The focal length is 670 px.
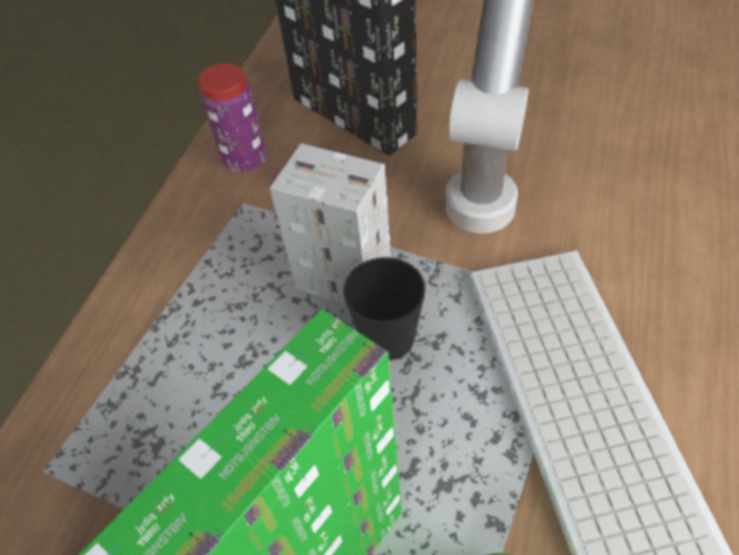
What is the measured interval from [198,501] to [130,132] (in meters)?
2.099

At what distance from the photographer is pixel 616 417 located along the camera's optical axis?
2.087 feet

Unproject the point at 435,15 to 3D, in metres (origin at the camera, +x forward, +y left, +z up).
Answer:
(1.103, -0.109, 0.431)

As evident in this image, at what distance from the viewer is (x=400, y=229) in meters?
0.826

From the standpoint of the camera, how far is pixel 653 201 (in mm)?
826

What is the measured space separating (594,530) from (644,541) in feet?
0.138

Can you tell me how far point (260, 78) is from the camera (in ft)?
3.378

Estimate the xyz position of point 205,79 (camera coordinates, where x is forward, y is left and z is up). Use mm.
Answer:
(816, 197, 238)

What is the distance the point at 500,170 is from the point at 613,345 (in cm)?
23.1

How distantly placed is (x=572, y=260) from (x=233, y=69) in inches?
18.33

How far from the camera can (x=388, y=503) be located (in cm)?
55.2

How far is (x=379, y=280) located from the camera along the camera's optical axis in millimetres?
700

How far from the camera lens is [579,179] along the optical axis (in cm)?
85.8

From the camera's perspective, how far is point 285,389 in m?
0.373

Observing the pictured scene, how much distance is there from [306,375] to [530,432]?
33.6cm

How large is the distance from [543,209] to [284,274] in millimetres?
330

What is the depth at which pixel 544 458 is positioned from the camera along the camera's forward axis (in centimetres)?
62.0

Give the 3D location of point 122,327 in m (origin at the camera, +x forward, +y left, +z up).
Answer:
(0.765, 0.278, -0.056)
